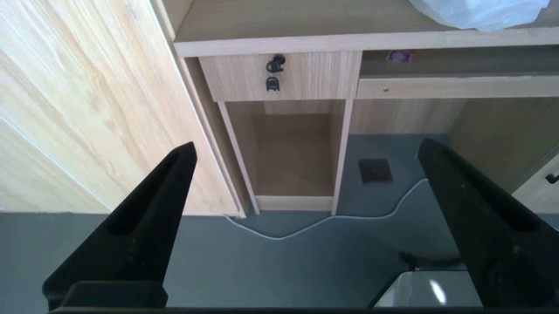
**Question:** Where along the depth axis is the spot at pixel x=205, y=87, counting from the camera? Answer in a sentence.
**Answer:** The z-distance from the camera to the spot at pixel x=205, y=87 is 54 centimeters.

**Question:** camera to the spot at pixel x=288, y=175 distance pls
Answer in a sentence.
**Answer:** The spot at pixel x=288, y=175 is at a depth of 90 centimeters.

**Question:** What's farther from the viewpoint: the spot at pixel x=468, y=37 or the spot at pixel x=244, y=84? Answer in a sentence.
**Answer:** When the spot at pixel x=468, y=37 and the spot at pixel x=244, y=84 are compared by camera distance, the farther is the spot at pixel x=244, y=84.

